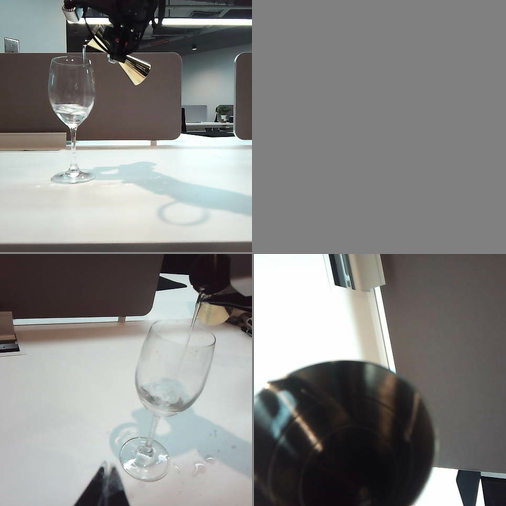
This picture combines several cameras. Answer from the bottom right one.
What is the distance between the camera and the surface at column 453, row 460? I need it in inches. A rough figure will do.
20 in.
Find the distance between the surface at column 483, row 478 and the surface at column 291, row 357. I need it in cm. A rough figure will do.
About 176 cm.
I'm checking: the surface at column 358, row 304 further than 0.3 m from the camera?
yes
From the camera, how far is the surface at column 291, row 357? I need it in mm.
343 mm or so.
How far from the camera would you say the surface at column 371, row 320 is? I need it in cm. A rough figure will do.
Somewhere near 53 cm.
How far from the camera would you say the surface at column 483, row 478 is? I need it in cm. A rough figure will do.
Depth: 169 cm.
